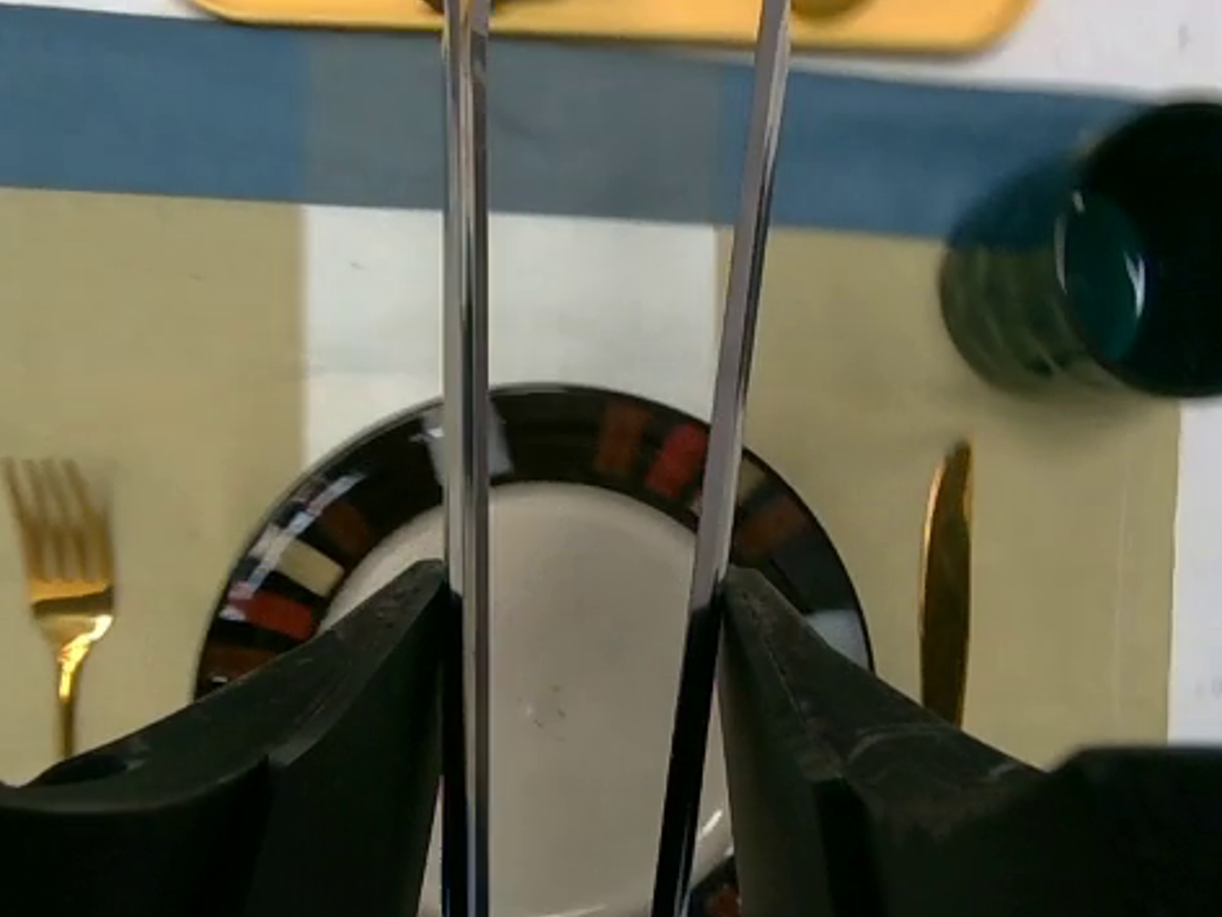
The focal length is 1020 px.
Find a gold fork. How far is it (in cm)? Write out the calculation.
Location: (58, 517)
Edges: (31, 610), (112, 593)
Apparent size = √((112 − 31)² + (610 − 593)²) = 83 px
Real size ≈ 2.6 cm
Depth = focal length × real size / apparent size = 1020 × 2.6 / 83 = 32.0 cm
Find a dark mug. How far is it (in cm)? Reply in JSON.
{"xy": [1161, 259], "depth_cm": 36.2}
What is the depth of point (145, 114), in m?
0.325
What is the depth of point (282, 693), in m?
0.095
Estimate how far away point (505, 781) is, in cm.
34.6
